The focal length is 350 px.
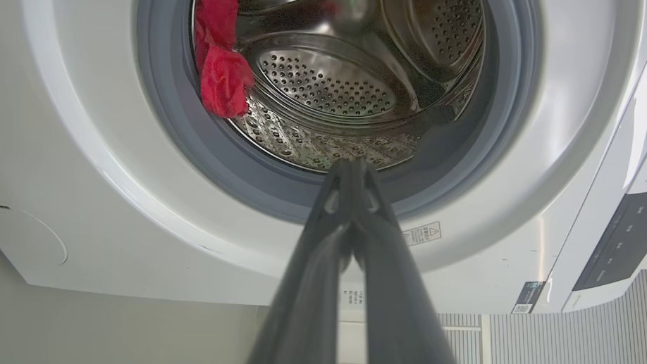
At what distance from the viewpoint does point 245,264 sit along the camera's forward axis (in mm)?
440

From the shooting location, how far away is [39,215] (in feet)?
1.42

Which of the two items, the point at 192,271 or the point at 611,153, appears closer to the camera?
the point at 611,153

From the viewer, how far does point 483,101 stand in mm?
303

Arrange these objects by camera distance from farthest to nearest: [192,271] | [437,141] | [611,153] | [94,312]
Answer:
[94,312], [192,271], [437,141], [611,153]

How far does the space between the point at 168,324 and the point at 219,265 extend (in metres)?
0.64

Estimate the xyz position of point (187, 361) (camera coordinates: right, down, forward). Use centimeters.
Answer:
(-37.6, 50.0, 105.5)

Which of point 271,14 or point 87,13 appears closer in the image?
point 87,13

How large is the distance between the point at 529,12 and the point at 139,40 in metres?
0.32

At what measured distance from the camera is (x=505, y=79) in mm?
272

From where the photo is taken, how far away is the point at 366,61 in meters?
0.67

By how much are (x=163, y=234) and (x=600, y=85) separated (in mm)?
465

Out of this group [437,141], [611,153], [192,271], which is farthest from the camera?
[192,271]

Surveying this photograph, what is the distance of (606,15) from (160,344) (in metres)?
1.06

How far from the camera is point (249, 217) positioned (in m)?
0.42

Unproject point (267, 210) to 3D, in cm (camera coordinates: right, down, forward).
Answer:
(-6.2, 3.2, 40.4)

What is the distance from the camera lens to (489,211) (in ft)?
1.19

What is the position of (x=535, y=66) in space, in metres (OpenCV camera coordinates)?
(0.178, -0.096, 0.268)

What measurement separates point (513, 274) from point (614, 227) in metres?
0.12

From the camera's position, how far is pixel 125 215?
1.350 ft

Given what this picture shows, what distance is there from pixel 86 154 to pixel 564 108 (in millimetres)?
455

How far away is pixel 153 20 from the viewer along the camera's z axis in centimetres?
29.2

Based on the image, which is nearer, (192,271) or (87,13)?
(87,13)
